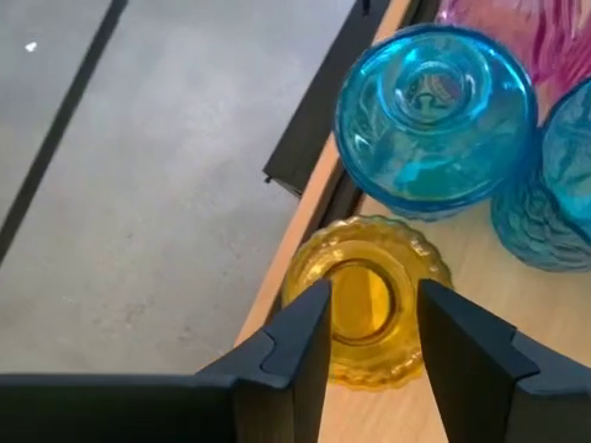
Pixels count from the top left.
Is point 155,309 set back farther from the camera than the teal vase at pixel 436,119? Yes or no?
Yes
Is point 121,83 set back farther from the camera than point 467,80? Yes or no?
Yes
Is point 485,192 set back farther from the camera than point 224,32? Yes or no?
No
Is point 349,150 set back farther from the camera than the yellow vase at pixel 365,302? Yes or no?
Yes
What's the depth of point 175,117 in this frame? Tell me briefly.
Roughly 129.9 cm from the viewpoint.
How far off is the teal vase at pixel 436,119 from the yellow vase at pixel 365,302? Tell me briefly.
approx 5.9 cm
